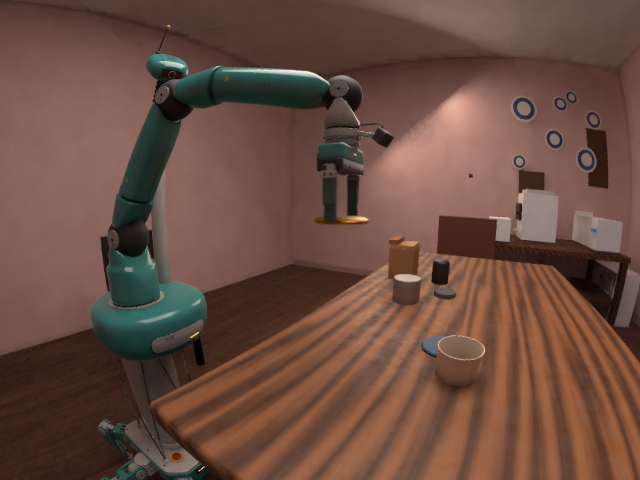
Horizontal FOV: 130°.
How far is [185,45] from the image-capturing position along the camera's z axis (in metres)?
2.382

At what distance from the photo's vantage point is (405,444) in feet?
1.025

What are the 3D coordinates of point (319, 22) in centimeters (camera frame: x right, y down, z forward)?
(-0.5, -226.6, 233.2)

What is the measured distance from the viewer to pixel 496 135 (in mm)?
2730

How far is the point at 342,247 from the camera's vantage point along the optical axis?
4029 mm

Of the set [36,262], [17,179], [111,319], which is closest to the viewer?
[111,319]

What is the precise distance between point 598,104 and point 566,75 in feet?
1.753

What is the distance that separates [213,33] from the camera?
93.47 inches

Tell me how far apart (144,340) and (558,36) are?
12.898ft

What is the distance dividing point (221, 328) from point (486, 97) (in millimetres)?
3821

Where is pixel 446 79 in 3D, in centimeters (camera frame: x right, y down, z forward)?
(159.5, -202.3, 291.1)

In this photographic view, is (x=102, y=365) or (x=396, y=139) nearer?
(x=102, y=365)

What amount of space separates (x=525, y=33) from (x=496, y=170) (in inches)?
65.84

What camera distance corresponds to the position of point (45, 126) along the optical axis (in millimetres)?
1377

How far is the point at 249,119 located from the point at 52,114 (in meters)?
2.459

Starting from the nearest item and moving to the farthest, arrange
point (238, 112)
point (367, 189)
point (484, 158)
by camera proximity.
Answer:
point (484, 158) < point (238, 112) < point (367, 189)

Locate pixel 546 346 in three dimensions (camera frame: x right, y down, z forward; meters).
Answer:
(0.554, 0.261, 0.499)

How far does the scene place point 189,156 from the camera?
9.014ft

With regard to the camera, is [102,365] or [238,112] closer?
[102,365]

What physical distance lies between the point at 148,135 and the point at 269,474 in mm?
684

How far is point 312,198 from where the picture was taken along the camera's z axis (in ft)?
13.715

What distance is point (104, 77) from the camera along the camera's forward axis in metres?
1.734

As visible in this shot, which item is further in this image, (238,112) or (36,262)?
(238,112)
